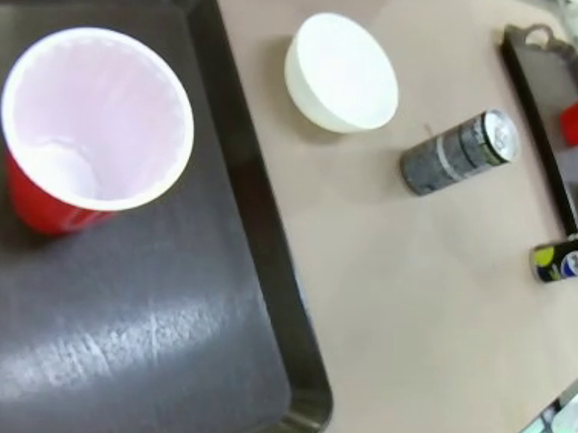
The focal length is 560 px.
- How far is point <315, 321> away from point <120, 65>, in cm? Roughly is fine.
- ~27 cm
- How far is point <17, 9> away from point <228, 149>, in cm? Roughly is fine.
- ~20 cm
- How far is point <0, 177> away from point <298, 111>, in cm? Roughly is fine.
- ~28 cm
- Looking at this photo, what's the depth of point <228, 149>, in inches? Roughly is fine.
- ~18 in
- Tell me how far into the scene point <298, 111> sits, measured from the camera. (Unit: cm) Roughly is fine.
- ~52 cm
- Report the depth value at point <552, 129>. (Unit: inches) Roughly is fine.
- ~31 in
